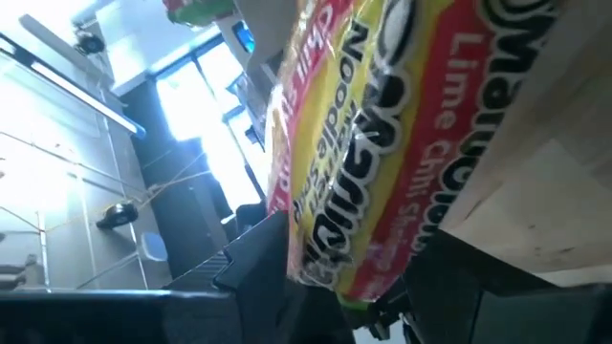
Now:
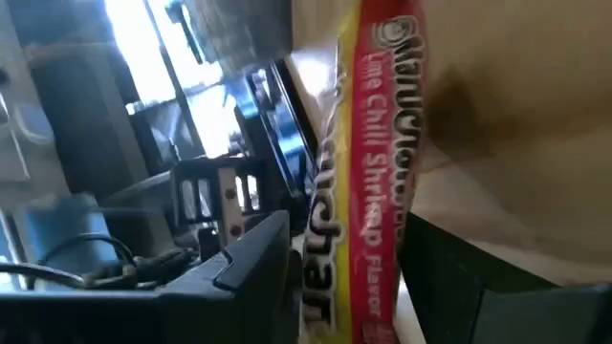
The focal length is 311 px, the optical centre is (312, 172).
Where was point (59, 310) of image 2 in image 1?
on the gripper
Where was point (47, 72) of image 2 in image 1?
[163, 204]
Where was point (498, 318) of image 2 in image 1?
on the gripper
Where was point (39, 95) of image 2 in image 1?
[158, 224]
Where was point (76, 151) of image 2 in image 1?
[185, 268]
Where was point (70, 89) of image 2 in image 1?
[179, 215]
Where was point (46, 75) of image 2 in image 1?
[163, 207]
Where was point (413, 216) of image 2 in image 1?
on the gripper
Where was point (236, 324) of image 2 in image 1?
on the gripper
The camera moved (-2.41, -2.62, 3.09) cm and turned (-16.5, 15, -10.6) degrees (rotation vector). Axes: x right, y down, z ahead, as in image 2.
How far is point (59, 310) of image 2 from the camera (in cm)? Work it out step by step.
Same point in image 1: it moves with the camera, so can't triangulate
Depth ≈ 3.5 cm
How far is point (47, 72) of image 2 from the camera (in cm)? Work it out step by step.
Same point in image 1: (163, 204)
Lens distortion: small
Without the rotation = (163, 204) rotated by (16.5, -15, 10.6) degrees = (44, 68)
Disparity in y = 68 − 72 = -4 px, too small to triangulate
Depth ≈ 292.4 cm
